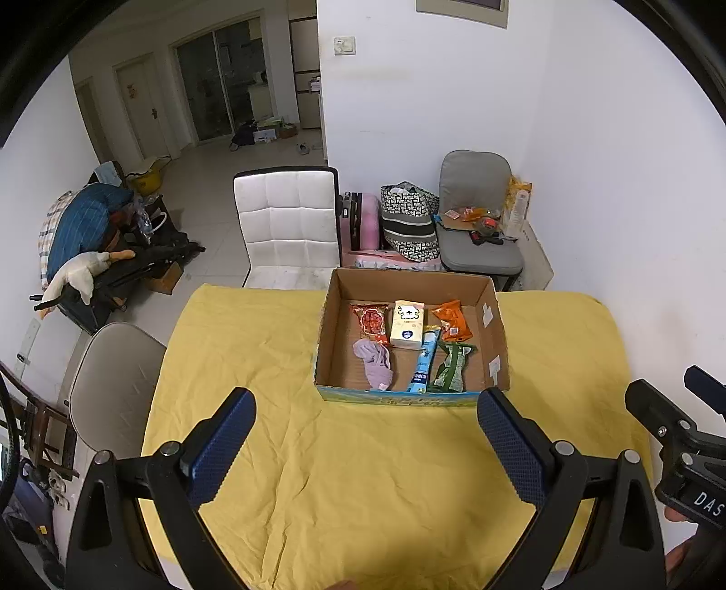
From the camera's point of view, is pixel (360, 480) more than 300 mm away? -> Yes.
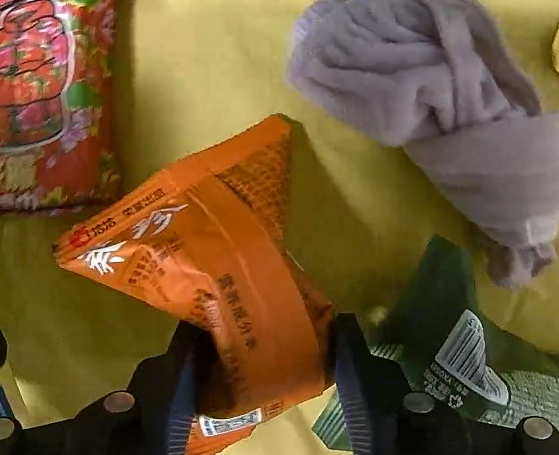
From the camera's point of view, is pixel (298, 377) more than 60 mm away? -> Yes.
